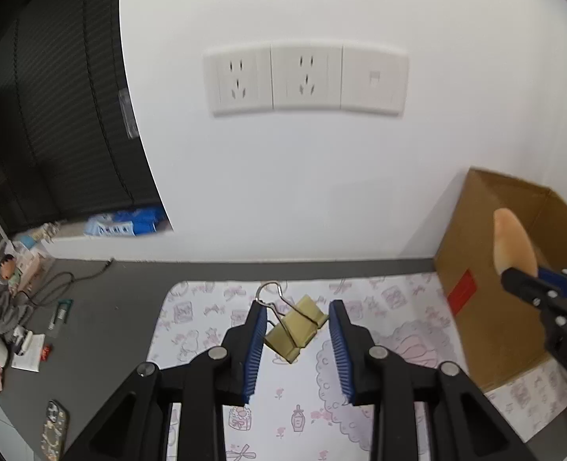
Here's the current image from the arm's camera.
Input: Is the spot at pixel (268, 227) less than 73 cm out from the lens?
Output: Yes
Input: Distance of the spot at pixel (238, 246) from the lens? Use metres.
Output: That's 0.440 m.
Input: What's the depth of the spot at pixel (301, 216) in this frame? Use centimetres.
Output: The camera is 38.8 cm from the spot at pixel (301, 216).
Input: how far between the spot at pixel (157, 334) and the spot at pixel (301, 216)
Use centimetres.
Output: Around 32.1 cm, point to point.
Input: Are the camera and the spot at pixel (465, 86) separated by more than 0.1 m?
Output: Yes
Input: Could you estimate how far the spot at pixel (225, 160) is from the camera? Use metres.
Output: That's 0.327 m.
